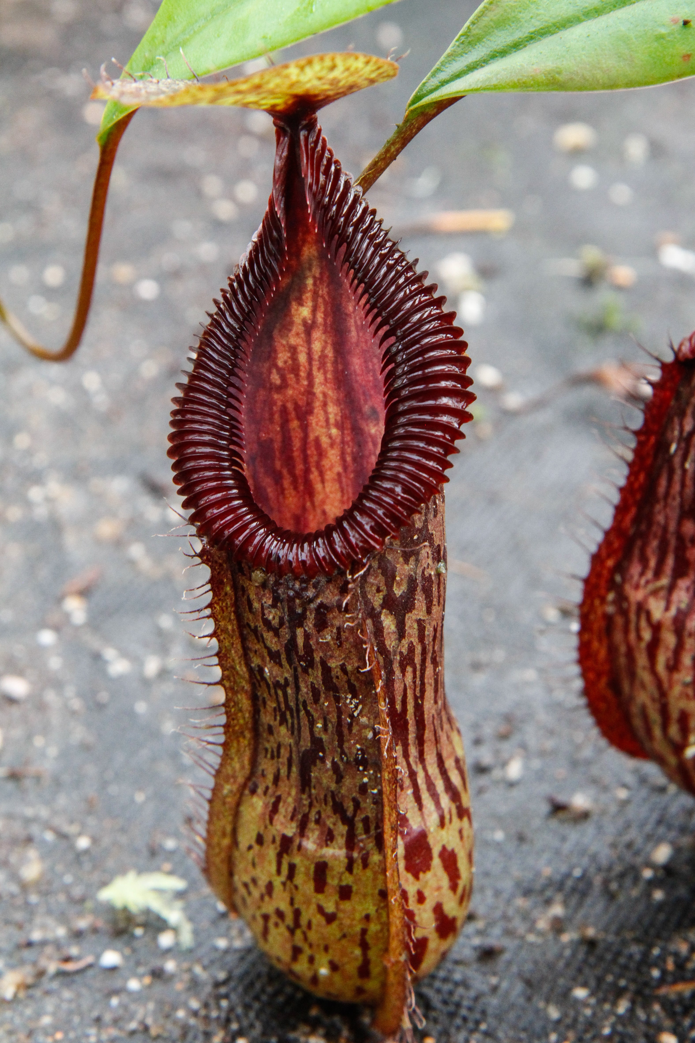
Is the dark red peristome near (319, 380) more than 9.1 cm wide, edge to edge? no
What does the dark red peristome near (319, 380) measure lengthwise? roughly 6.4 cm
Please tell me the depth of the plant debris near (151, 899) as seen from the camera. roughly 26.6 cm
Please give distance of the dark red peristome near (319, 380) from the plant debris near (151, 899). roughly 11.0 cm
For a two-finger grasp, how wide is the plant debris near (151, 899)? roughly 0.9 cm
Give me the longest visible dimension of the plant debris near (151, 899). roughly 1.7 cm
